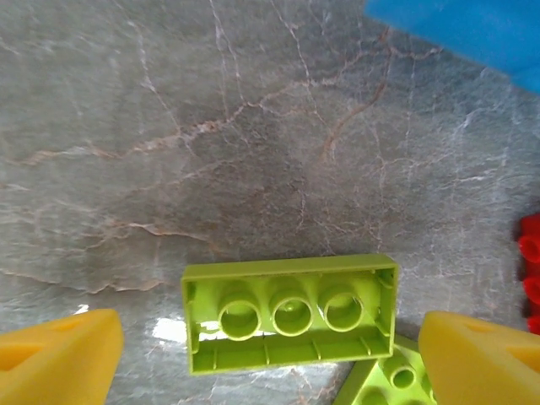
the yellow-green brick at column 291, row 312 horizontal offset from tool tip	0.7 centimeters right
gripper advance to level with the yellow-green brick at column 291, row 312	1.0 centimeters
